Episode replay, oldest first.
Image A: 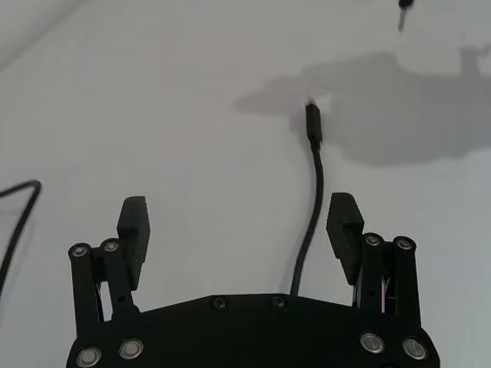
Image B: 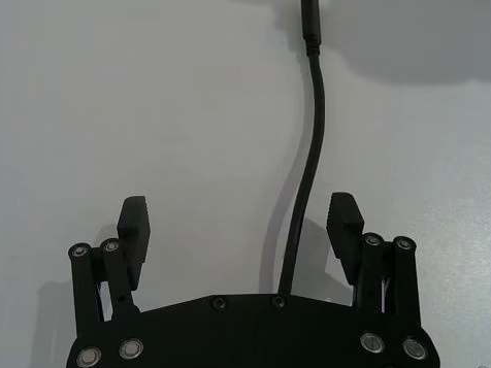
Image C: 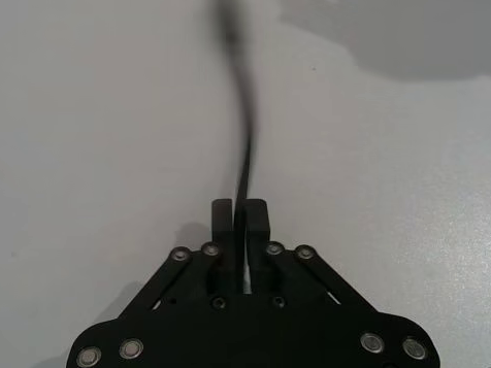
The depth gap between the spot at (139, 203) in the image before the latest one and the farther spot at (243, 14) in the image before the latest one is 86 mm.
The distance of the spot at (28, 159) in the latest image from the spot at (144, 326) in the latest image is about 115 mm.
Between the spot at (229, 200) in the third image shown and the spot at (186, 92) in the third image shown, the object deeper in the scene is the spot at (186, 92) in the third image shown.
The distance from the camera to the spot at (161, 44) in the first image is 453 mm.
